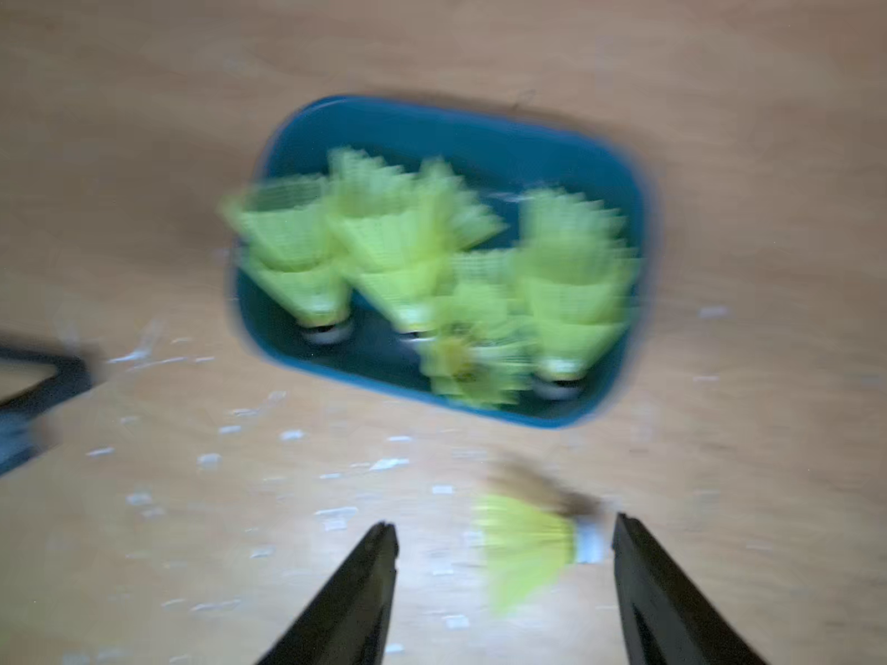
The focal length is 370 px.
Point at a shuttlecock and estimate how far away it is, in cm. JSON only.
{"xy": [273, 213], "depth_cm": 21.0}
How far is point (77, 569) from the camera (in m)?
0.276
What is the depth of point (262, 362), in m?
0.287
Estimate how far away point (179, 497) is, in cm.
27.7
